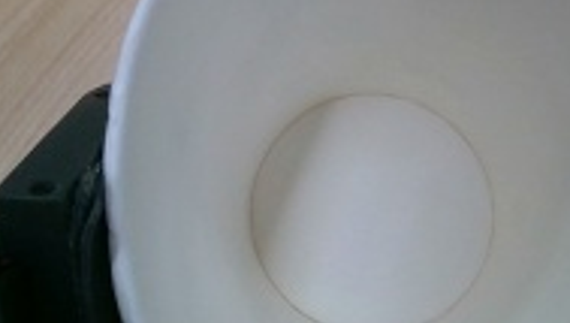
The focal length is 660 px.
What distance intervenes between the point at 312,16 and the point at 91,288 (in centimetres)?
5.7

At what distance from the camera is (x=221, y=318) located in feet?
0.301

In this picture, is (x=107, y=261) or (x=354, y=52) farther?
(x=354, y=52)

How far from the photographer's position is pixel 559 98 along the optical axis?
9.4cm

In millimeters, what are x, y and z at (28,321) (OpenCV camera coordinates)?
(-27, 17, 73)

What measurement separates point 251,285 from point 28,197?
0.055 metres

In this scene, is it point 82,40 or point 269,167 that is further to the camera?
point 82,40

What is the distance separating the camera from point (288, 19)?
0.343ft

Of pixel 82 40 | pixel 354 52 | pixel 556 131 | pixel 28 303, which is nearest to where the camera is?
pixel 28 303

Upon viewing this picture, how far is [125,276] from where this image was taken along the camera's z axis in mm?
74

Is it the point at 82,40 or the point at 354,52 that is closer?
the point at 354,52

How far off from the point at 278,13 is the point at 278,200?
1.89 inches

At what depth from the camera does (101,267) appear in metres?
0.075

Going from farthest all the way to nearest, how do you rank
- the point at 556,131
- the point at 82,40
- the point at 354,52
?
the point at 82,40 > the point at 354,52 > the point at 556,131

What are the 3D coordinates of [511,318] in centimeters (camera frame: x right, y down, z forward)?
(3.4, 2.3, 9.8)

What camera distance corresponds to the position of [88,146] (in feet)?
0.257

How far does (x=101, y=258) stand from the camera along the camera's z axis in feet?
0.247

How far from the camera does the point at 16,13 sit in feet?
0.719

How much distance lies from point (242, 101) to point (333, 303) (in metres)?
0.045

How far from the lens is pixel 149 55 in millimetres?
80

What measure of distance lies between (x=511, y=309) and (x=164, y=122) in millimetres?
59

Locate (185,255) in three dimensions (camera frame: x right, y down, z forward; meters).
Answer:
(-0.013, 0.012, 0.090)

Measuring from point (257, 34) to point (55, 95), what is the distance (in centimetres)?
13.0
